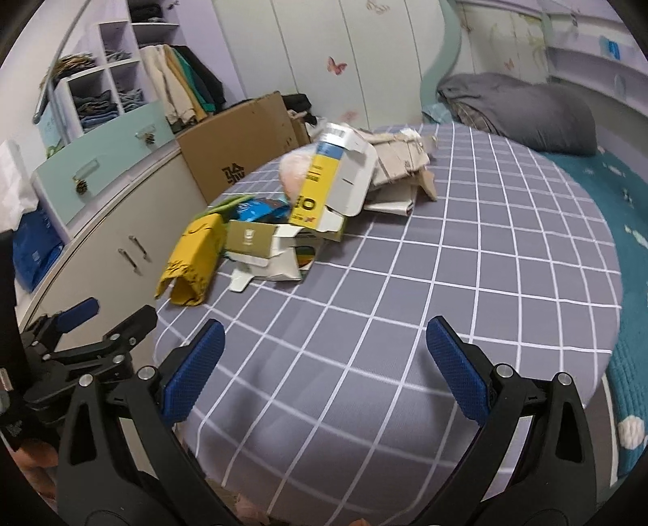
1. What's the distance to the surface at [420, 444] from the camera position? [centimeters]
About 8.9 centimeters from the camera.
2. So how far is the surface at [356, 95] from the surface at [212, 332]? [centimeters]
Just about 162.6 centimeters.
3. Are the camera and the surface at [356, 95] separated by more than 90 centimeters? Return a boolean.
true
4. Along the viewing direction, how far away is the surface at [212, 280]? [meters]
0.233 meters from the camera.
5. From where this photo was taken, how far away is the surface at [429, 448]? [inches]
Roughly 3.4 inches from the viewpoint.
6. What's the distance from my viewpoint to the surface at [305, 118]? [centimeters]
It's roughly 130.7 centimeters from the lens.
